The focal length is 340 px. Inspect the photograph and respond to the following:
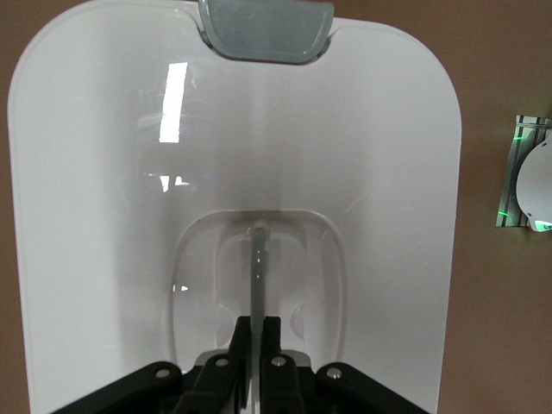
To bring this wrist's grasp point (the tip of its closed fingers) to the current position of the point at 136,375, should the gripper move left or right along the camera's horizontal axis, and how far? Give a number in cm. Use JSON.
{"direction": "left", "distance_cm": 3.6}

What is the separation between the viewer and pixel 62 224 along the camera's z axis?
0.557ft

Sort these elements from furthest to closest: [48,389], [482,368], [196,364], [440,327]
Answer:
1. [482,368]
2. [440,327]
3. [48,389]
4. [196,364]

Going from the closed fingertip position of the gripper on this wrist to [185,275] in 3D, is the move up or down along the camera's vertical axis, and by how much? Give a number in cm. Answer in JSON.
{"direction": "up", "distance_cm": 2.5}

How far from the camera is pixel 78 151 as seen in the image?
0.17m

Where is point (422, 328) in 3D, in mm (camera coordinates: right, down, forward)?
(87, 71, 201)

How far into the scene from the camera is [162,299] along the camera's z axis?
19.1cm

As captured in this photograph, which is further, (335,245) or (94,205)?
(335,245)

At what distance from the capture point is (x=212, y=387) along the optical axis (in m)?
0.10

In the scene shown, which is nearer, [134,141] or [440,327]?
[134,141]

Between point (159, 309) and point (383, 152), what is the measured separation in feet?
0.51

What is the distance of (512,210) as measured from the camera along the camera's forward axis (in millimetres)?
573

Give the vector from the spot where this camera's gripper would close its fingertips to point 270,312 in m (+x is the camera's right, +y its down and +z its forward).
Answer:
(0.005, -0.002, 0.032)

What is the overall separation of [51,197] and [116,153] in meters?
0.04

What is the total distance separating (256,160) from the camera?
0.18 m

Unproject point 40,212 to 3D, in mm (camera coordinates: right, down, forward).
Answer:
(-119, 1, 165)

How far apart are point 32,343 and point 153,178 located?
0.10 m

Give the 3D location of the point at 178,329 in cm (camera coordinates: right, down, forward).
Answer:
(-5.8, 6.9, 19.4)

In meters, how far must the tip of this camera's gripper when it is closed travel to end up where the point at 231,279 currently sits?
0.04

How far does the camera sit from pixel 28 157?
161mm

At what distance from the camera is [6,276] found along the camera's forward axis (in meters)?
0.39

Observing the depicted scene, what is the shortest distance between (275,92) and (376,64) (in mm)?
55

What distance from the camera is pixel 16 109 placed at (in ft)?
0.51

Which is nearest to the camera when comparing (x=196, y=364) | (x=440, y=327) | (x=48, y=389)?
(x=196, y=364)

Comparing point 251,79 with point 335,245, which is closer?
point 251,79

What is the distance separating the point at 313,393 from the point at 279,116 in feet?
0.44

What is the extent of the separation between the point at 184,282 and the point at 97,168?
7.7cm
